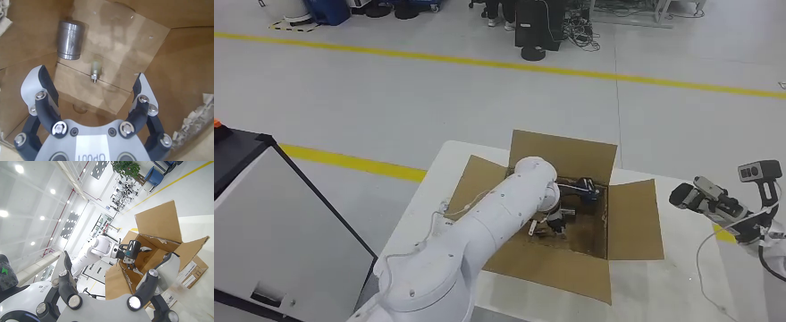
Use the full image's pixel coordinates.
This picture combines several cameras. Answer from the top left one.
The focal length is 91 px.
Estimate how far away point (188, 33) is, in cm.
13.5
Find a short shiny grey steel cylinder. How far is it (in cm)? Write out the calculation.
Location: (70, 41)
Edge pixels: (57, 36), (83, 41)
Apparent span = sqrt((83 - 57)**2 + (41 - 36)**2) = 26 px
Physical span ~ 5.2 cm
Distance from the camera = focal length * physical span / apparent span = 91 * 5.2 / 26 = 18.2 cm
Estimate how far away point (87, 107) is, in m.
0.285
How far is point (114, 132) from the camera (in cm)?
6.0
